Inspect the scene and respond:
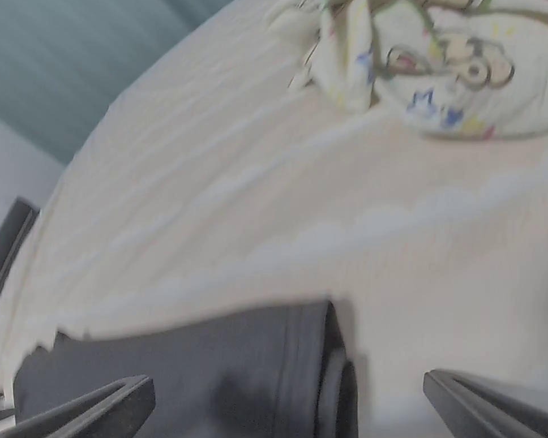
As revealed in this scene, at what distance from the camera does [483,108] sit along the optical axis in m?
0.099

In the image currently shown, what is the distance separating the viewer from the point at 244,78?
12.98 inches

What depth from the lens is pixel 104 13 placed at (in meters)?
1.206

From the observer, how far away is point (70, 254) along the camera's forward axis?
0.399 meters

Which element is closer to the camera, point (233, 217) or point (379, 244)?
point (379, 244)

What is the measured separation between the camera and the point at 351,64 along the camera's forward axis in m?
0.161

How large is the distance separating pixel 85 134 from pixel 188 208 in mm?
2204

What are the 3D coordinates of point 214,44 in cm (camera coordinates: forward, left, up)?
(57.2, 12.7, 37.1)

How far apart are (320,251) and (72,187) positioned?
2.781 feet

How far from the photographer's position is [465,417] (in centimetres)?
5.8

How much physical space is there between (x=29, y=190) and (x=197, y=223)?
2.546 m

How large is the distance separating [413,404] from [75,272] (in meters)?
0.411

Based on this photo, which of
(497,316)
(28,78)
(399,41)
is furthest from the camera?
(28,78)

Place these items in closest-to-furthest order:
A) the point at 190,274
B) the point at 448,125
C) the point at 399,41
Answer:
1. the point at 448,125
2. the point at 399,41
3. the point at 190,274

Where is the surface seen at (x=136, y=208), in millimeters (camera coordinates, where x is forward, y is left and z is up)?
(312, 153, 13)

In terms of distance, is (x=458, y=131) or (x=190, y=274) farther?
(x=190, y=274)

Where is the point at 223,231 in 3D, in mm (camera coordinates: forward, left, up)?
(190, 33, -8)

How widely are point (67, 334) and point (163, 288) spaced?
173 mm

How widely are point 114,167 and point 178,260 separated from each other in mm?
384

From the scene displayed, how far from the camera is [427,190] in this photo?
120 mm

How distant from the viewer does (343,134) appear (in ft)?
0.563

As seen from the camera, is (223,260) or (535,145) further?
(223,260)

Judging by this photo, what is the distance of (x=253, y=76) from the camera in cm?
31.6
